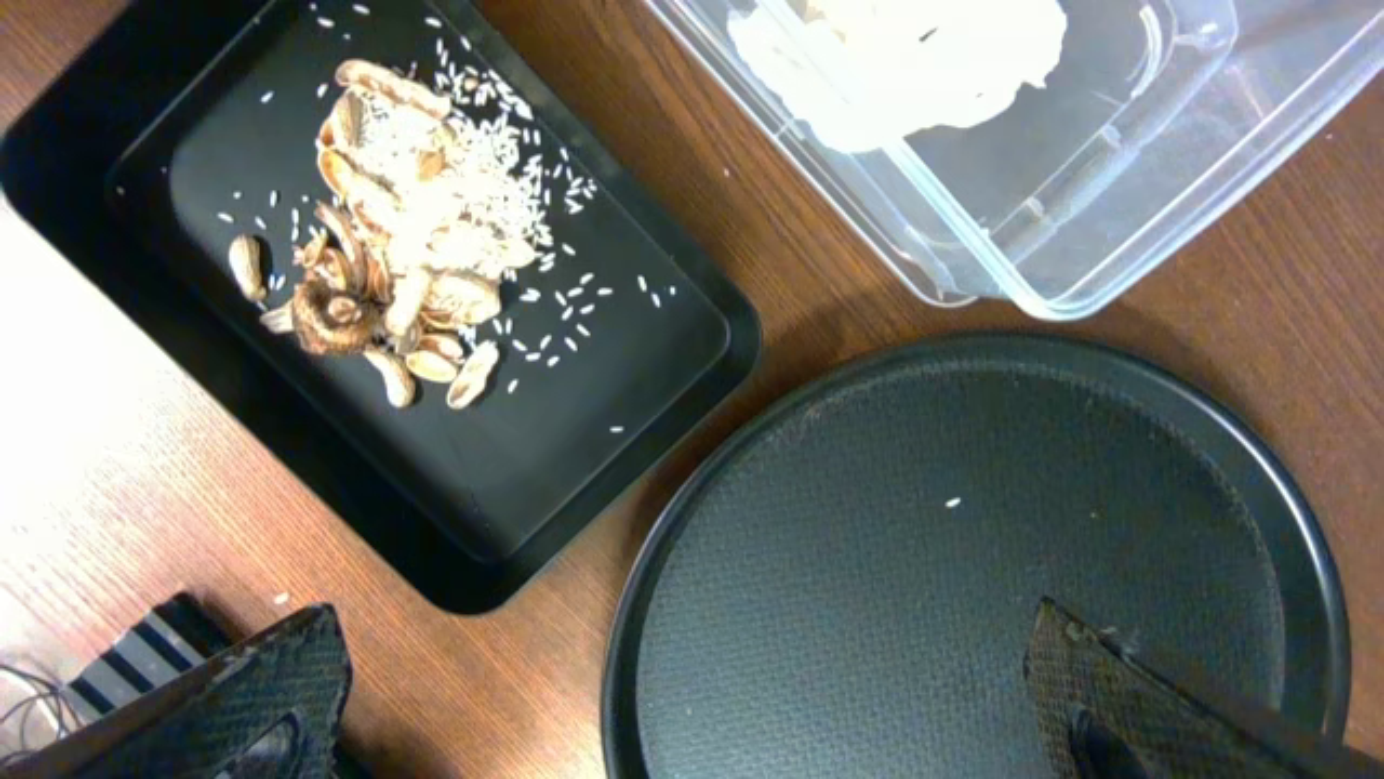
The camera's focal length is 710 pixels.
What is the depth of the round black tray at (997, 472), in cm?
34.8
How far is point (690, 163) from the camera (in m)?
0.323
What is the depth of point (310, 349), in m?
0.316
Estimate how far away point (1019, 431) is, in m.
0.340
